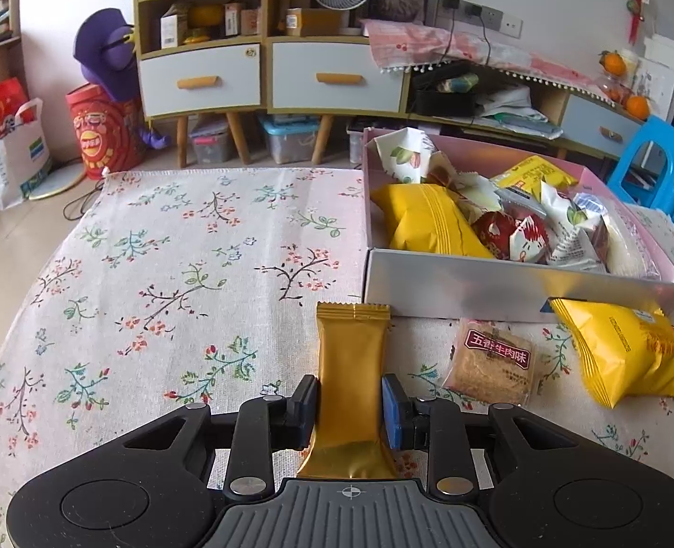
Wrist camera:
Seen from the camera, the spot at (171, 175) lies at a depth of 0.316 m.
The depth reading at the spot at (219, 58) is 0.776 m.
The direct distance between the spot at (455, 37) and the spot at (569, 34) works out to 0.585 m.
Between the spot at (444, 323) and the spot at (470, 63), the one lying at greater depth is the spot at (470, 63).
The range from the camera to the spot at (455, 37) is 0.795 m.
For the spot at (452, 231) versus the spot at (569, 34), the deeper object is the spot at (569, 34).
